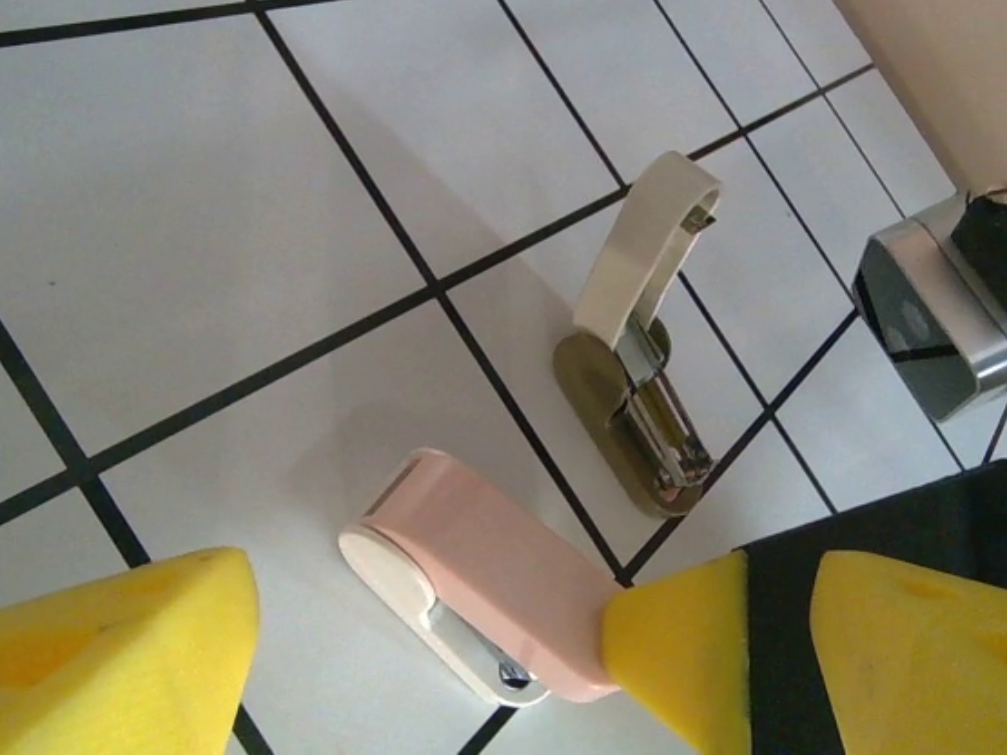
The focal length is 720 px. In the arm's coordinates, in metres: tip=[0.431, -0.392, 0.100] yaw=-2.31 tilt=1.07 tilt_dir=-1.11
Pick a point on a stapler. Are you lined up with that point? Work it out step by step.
Stapler: pixel (610, 365)
Spot straight below the gripper: (316, 635)
Gap right in the picture ≈ 0.066 m
Gap up in the picture ≈ 0.073 m
Picture right, in the arm's axes = (cos(yaw), sin(yaw)) = (cos(-2.31), sin(-2.31)) = (-0.674, -0.739)
Picture up, in the arm's axes = (-sin(yaw), cos(yaw)) = (0.739, -0.674)
Move = gap right × picture right + gap up × picture up = 0.066 × (-0.674, -0.739) + 0.073 × (0.739, -0.674) = (0.009, -0.098) m
Goal = tip + move = (0.431, -0.392) + (0.009, -0.098) = (0.440, -0.490) m
Length of the move = √(0.009² + (-0.098)²) = 0.098 m
Lined up (within 0.02 m)? 0.098 ≥ 0.02, so no
